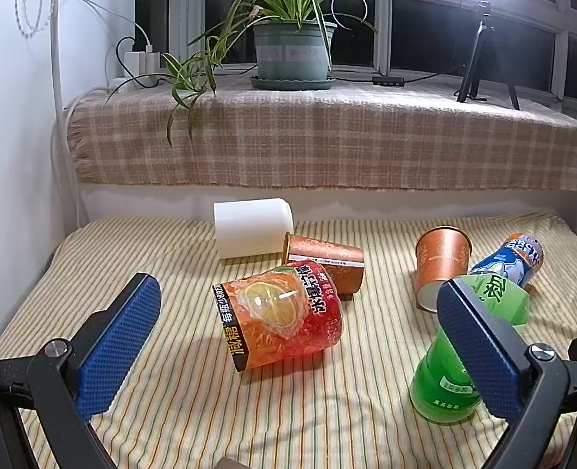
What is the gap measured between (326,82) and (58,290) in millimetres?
495

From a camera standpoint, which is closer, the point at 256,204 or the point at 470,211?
the point at 256,204

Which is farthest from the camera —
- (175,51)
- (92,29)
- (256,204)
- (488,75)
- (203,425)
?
(488,75)

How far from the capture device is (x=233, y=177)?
0.472 metres

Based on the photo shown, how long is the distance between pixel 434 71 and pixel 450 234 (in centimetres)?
99.8

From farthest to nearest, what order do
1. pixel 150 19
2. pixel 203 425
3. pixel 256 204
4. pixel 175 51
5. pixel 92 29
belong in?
pixel 175 51 > pixel 150 19 > pixel 92 29 > pixel 256 204 > pixel 203 425

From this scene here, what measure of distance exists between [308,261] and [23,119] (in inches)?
17.30

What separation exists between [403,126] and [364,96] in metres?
0.073

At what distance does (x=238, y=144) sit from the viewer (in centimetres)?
44.8

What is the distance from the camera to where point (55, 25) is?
350 millimetres

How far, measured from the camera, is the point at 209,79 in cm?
36.4

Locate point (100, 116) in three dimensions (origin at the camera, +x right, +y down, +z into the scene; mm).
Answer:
(-286, -169, 426)

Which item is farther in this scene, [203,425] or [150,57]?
[150,57]

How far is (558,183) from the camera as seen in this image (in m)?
0.462

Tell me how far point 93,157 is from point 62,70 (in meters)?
0.158

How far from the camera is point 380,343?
0.996ft

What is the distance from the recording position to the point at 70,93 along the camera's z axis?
0.438m

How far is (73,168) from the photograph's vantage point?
0.465 meters

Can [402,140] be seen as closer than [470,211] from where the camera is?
Yes

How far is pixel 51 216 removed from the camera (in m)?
0.444

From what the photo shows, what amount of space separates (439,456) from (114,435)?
244 mm

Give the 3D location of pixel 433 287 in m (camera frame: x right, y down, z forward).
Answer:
(0.146, 0.058, 0.316)

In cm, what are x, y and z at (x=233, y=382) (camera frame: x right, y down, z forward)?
(-4.7, 12.9, 26.6)
